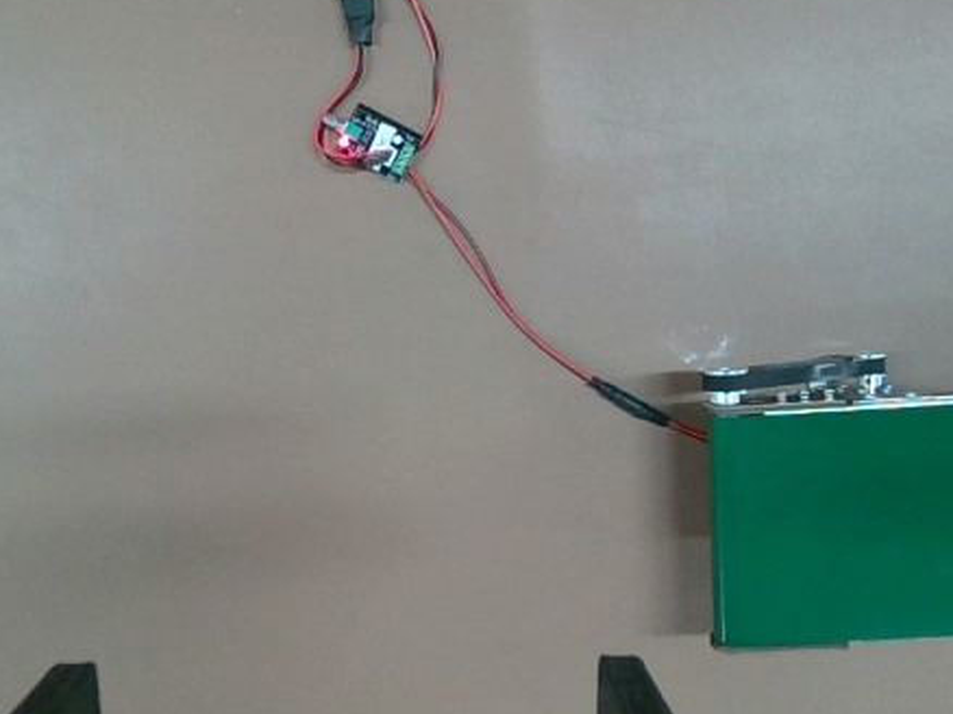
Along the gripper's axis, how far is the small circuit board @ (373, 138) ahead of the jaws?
Still 41.2 centimetres.
